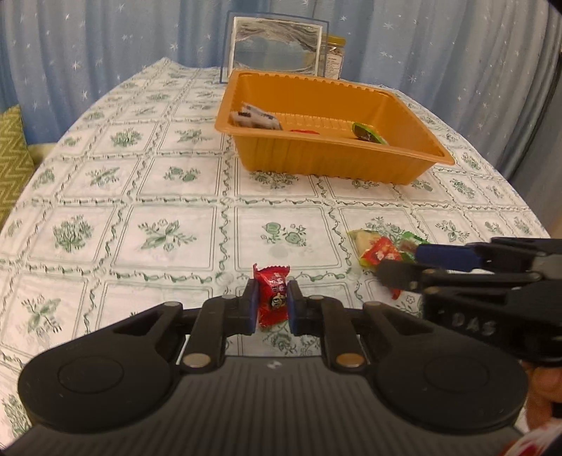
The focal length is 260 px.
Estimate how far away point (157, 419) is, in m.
0.038
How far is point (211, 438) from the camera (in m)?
0.035
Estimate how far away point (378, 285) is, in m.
0.194
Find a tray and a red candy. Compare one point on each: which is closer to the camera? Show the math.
Tray: pixel (351, 165), depth ≈ 26.9 cm
Red candy: pixel (271, 294), depth ≈ 14.4 cm
Depths: 14.4 < 26.9
Answer: red candy
